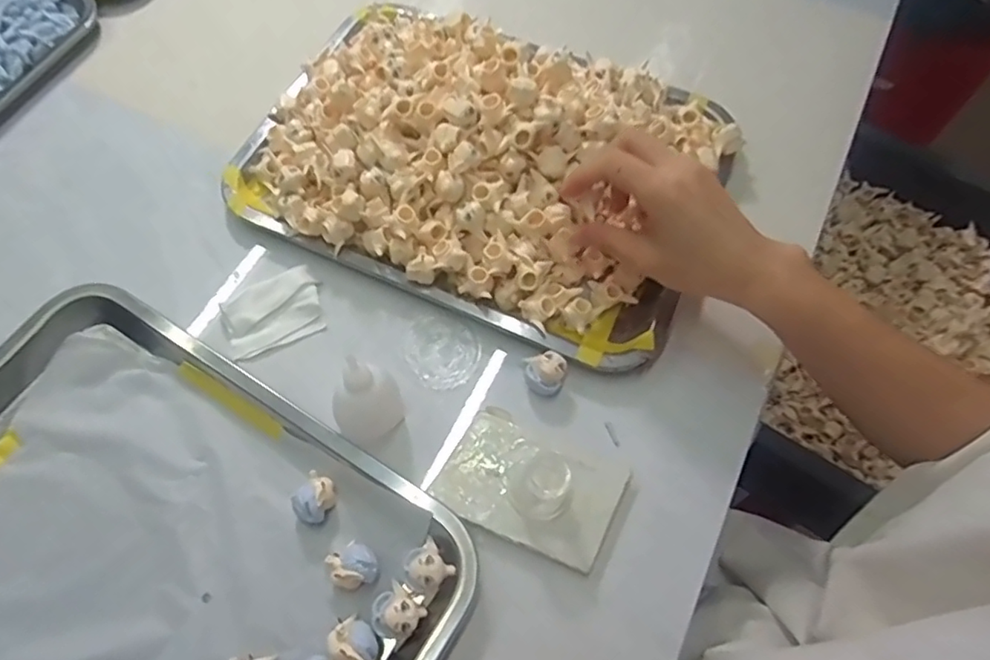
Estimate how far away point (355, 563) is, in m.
0.320
